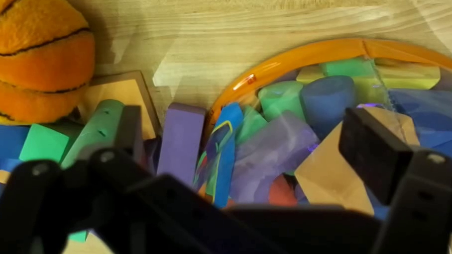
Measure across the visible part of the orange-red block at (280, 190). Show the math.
Physical span ≈ 1.9 cm
Edge pixels: (269, 190), (293, 190)
Apparent span = 293 - 269 = 24 px
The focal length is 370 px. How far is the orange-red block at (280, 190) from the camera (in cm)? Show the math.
Distance from the camera = focal length × physical span / apparent span = 370 × 1.9 / 24 = 29.3 cm
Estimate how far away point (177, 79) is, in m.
0.383
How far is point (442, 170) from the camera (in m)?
0.109
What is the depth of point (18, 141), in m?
0.357
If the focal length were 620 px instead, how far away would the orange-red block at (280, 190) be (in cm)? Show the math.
Distance from the camera = focal length × physical span / apparent span = 620 × 1.9 / 24 = 49.1 cm
